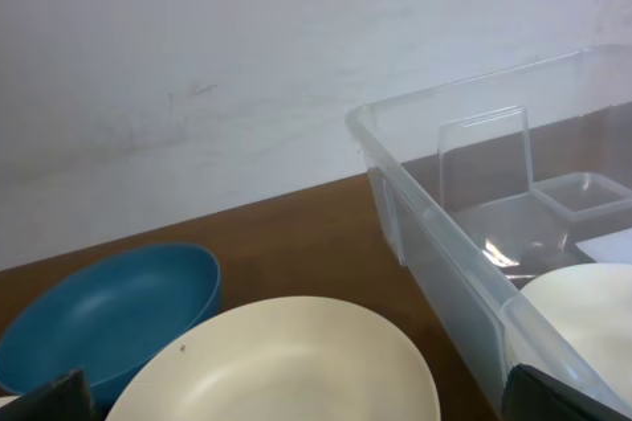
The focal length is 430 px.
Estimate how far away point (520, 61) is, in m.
0.585
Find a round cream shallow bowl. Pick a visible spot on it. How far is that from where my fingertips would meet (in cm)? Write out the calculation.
Where the fingertips would meet: pixel (299, 391), depth ~ 9.5 cm
Round cream shallow bowl: pixel (289, 391), depth ~ 31.3 cm
Ahead = object depth - fingertip depth = 31.3 - 9.5 = 21.8 cm
Right of the fingertips ~ -1.0 cm
Down from the fingertips ~ 7.7 cm
Straight-line distance = sqrt(ahead**2 + right**2 + down**2) = sqrt(21.8**2 + (-1.0)**2 + 7.7**2) = 23.1 cm
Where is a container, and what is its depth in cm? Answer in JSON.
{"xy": [554, 152], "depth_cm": 46.2}
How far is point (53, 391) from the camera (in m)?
0.081
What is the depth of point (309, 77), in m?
0.553
